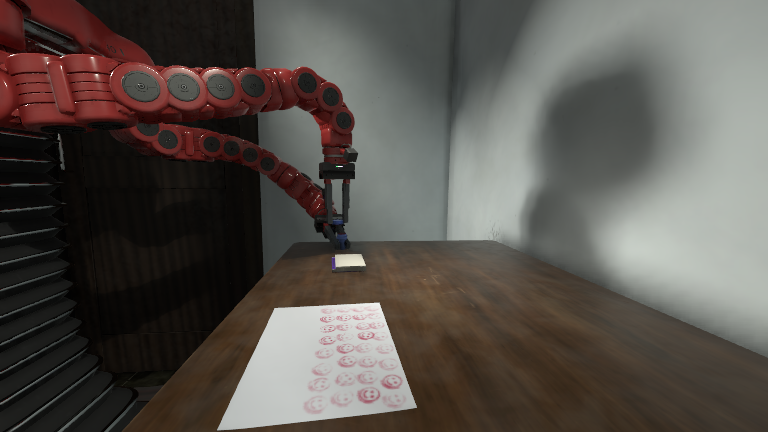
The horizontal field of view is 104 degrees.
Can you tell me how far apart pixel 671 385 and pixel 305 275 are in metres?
0.504

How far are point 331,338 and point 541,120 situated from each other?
2.217 feet

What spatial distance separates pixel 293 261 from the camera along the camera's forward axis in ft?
2.168

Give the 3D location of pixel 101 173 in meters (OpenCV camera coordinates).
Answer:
(-1.232, -0.185, 1.312)

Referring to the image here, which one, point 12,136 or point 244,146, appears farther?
point 244,146

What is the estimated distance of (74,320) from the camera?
2.638 ft

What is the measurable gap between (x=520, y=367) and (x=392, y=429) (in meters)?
0.148

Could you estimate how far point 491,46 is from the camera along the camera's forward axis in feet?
3.169

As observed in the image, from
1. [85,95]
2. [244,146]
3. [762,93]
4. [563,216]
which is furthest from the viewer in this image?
[244,146]

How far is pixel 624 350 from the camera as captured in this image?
1.070 feet

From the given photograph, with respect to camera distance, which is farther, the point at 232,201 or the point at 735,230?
the point at 232,201

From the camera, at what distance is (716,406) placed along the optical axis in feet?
0.806

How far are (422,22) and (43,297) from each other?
153.0cm

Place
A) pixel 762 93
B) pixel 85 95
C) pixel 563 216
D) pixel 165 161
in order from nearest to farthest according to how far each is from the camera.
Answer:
pixel 762 93 < pixel 85 95 < pixel 563 216 < pixel 165 161

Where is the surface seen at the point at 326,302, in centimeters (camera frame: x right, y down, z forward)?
(-8.5, 12.8, 44.4)

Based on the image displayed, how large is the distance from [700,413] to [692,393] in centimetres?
2.8

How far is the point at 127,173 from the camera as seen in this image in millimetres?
1323

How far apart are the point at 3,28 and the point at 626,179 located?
3.307 feet

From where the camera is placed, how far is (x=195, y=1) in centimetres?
127.8

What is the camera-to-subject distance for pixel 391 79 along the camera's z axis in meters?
1.312

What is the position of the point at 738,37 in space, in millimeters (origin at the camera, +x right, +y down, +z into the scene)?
(411, -207, 349)

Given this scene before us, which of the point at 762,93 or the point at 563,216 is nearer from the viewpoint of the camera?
the point at 762,93

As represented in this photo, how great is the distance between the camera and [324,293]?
478mm
